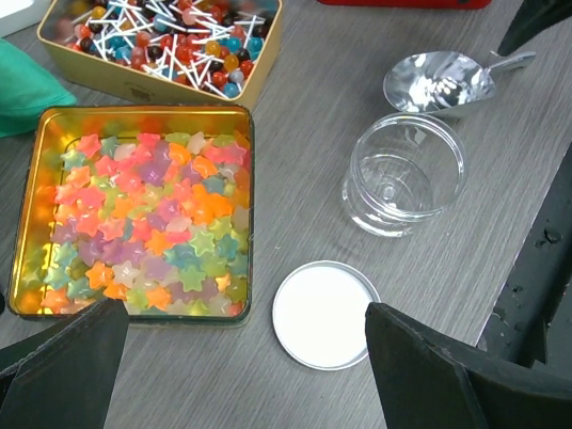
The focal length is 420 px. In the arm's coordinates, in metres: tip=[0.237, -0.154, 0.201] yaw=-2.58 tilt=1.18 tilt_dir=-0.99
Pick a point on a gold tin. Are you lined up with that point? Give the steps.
Gold tin: at (113, 79)
Where the gripper would land if lowered vertically: (258, 352)
Gap right in the picture ≈ -0.125 m
Gap up in the picture ≈ 0.232 m
Picture right, in the arm's axes = (cos(yaw), sin(yaw)) = (cos(-2.58), sin(-2.58)) = (-0.846, -0.533)
Picture up, in the arm's axes = (-sin(yaw), cos(yaw)) = (0.533, -0.846)
Move = gap right × picture right + gap up × picture up = -0.125 × (-0.846, -0.533) + 0.232 × (0.533, -0.846) = (0.229, -0.130) m
Target = tip + move = (0.237, -0.154) + (0.229, -0.130) = (0.466, -0.284) m
Length of the move = √(0.229² + (-0.130)²) = 0.263 m
Lined up (within 0.02 m)? 0.263 ≥ 0.02, so no
